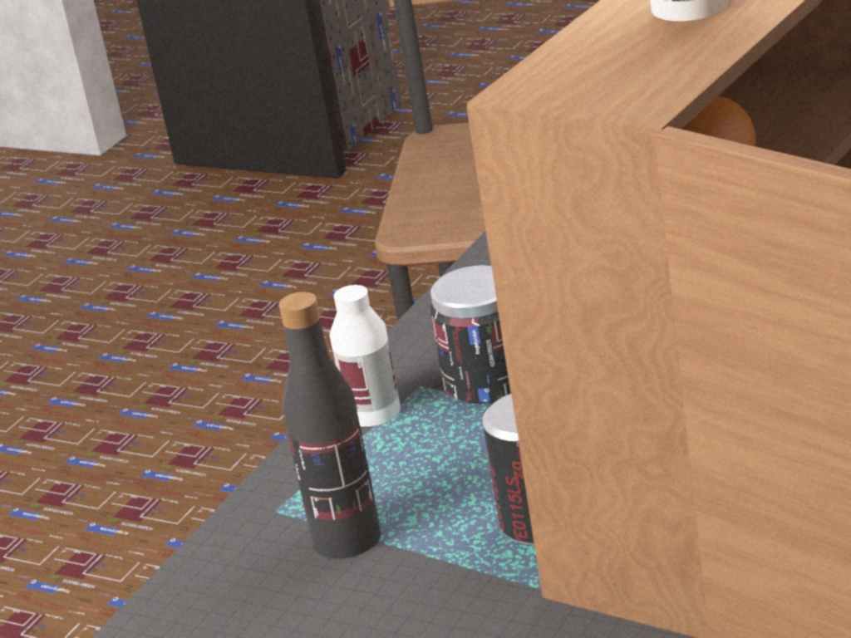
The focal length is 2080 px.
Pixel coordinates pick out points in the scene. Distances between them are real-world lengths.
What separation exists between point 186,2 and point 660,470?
285.7cm

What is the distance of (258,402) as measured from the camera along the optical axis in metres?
3.496

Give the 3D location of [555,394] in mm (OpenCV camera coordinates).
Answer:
(96, 56, 1537)

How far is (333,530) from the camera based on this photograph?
1727 mm

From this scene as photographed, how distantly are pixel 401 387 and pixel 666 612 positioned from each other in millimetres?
469

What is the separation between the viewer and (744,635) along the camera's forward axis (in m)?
1.530

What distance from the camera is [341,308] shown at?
187.6cm

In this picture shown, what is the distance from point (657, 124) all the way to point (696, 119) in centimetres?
19.2

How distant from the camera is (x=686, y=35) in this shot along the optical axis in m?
1.504

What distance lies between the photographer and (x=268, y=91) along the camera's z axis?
4210 millimetres

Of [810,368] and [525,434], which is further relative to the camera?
[525,434]

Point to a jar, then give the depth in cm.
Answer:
(469,336), 188.3 cm

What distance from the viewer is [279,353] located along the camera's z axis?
3.634 meters

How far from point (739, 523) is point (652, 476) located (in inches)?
3.10

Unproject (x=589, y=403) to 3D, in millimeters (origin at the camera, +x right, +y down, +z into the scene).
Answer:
(120, 62, 1522)

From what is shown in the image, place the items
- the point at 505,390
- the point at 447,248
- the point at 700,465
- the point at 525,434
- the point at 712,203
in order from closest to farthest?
1. the point at 712,203
2. the point at 700,465
3. the point at 525,434
4. the point at 505,390
5. the point at 447,248

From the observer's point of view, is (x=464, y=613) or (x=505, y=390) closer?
(x=464, y=613)

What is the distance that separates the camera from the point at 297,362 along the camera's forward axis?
1.668m
